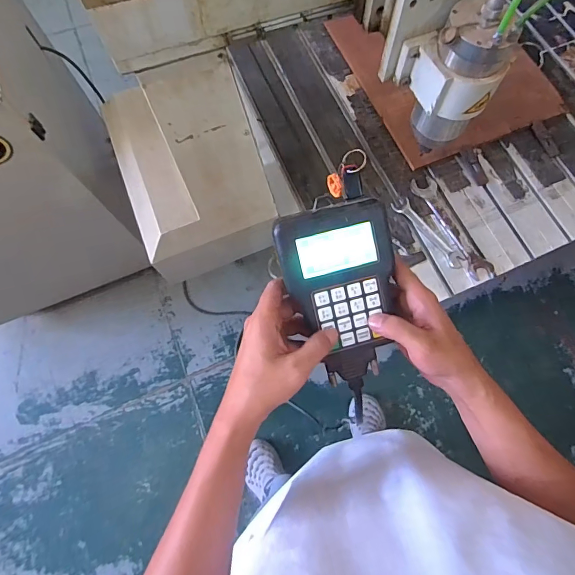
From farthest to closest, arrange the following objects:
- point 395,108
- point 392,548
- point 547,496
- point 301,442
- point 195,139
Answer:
point 301,442 → point 395,108 → point 195,139 → point 547,496 → point 392,548

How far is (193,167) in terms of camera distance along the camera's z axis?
28.33 inches

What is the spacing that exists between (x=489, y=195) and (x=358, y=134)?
1.065ft

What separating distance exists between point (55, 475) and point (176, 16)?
4.756ft

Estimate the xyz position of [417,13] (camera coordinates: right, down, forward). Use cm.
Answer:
(18.3, -38.6, 51.4)

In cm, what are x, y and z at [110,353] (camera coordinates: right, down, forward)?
(-60.7, 21.3, 152.6)

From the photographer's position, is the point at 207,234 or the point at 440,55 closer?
the point at 440,55

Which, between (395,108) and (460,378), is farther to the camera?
(395,108)

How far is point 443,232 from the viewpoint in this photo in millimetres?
828

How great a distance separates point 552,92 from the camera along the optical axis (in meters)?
0.900

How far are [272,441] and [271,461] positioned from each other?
0.185 ft

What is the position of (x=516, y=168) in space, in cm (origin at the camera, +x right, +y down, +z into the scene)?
(52.9, -27.5, 86.6)

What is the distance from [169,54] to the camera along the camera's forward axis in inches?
23.02

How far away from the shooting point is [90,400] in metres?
1.498

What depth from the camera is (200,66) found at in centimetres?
63.1

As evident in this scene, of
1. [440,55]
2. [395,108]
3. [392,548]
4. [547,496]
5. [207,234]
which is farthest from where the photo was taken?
[395,108]

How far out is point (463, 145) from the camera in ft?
2.850

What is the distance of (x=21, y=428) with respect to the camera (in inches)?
58.74

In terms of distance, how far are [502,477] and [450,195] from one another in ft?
2.016

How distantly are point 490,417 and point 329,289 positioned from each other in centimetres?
19.7

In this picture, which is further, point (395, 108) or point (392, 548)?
point (395, 108)

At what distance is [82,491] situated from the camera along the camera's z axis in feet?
4.744

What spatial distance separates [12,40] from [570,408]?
1.977m
